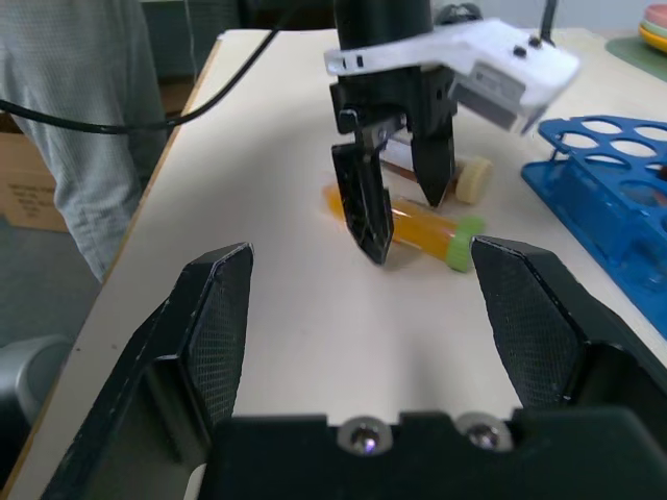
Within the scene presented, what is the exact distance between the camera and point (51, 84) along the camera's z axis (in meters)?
0.658

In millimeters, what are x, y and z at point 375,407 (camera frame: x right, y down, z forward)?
(20, 68, 177)

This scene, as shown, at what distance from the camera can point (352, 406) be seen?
0.177 meters

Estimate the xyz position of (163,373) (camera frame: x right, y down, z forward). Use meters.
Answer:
(-0.025, 0.019, 0.061)

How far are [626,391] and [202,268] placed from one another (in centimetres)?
7.2

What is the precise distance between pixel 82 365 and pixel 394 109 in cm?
19.3

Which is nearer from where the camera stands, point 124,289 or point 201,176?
point 124,289

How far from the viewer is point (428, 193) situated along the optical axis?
273 millimetres

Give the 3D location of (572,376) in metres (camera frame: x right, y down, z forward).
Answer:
(0.038, 0.020, 0.065)

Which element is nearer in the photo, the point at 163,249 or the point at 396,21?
the point at 396,21

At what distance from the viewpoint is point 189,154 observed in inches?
13.25

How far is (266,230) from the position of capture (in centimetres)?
26.7

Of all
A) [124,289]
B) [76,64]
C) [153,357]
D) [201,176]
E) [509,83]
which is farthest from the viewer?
[76,64]

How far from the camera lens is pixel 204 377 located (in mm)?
67

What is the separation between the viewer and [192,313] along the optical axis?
67mm

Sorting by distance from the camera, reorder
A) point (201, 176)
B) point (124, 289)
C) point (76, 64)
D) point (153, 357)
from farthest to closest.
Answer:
point (76, 64) → point (201, 176) → point (124, 289) → point (153, 357)

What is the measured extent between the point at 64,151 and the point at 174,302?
82.2cm

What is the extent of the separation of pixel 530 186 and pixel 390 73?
18.0 cm

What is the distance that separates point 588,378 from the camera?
64 millimetres

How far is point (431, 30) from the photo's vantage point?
20.0 centimetres

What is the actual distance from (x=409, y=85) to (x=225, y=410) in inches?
6.48

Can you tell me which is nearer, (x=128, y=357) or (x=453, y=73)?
(x=128, y=357)

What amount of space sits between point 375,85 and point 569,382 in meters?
0.164
